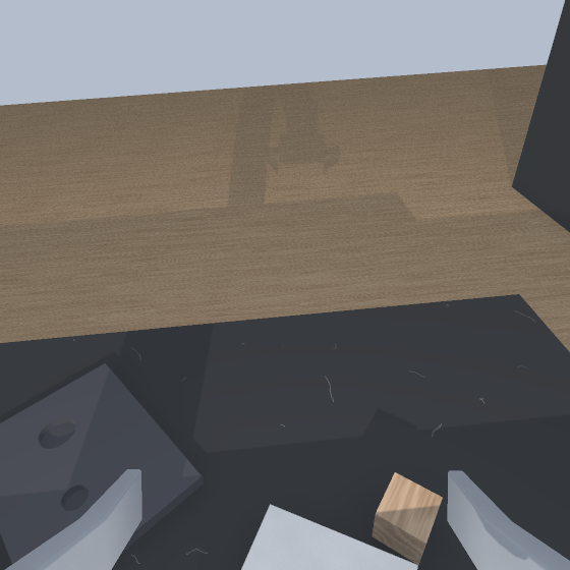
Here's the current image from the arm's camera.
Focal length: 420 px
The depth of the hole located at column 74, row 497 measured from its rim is 0.7 cm.
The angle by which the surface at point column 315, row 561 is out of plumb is 90°.
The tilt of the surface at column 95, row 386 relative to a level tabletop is 0°.
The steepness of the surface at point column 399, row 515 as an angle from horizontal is 0°.
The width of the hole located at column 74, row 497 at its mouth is 1.8 cm.
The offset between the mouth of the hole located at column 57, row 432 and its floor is 0.7 cm.
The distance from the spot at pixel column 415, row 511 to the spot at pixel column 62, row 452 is 26.0 cm.
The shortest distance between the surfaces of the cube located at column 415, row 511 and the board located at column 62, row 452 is 12.3 cm.
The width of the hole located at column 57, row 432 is 2.8 cm.
